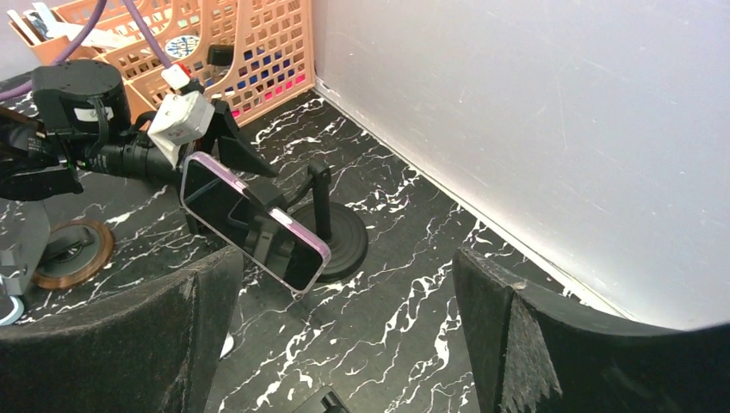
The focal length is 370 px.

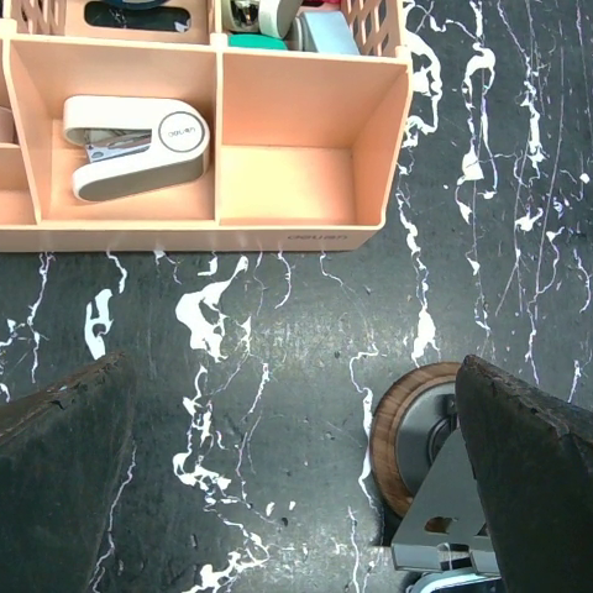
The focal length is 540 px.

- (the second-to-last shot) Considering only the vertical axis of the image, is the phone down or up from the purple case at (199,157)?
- down
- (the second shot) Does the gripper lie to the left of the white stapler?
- no
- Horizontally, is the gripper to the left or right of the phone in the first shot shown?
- right
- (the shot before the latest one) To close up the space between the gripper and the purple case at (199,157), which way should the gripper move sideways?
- left
